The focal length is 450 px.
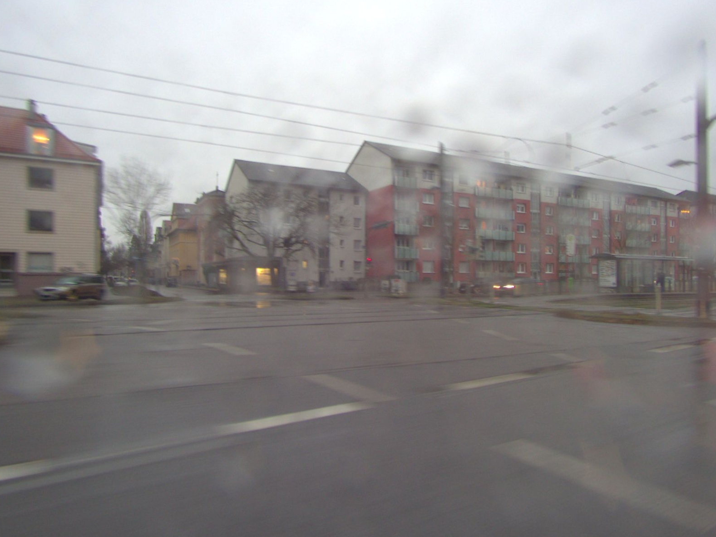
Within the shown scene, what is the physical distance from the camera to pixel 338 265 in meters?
53.8

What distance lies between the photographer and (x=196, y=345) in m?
7.84

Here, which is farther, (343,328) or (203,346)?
(343,328)

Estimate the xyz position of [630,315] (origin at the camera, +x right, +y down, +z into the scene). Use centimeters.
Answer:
(822, 138, 1400)

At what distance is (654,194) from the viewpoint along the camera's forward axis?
78827mm

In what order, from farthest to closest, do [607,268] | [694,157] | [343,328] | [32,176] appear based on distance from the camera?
[32,176] → [607,268] → [694,157] → [343,328]

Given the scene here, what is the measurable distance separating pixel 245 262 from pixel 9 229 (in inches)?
856

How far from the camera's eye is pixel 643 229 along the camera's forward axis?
77.6 m

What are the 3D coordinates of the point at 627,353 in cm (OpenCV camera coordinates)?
(482, 147, 829)

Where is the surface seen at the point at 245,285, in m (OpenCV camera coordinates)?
(-12.37, 1.80, 48.36)

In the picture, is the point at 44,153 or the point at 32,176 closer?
the point at 44,153

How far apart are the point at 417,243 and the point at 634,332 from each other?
138 feet

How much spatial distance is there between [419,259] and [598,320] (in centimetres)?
3912

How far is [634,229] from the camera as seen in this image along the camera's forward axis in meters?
78.2

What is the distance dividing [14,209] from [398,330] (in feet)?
110

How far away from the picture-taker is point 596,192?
2783 inches

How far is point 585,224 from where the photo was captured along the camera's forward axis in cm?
6943

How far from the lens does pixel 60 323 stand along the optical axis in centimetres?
1076

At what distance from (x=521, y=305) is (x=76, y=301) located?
71.3ft

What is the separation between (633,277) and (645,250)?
50.4 m

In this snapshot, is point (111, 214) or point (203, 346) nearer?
point (203, 346)

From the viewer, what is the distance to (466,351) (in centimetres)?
819

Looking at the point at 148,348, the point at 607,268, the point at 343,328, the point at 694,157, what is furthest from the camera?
the point at 607,268
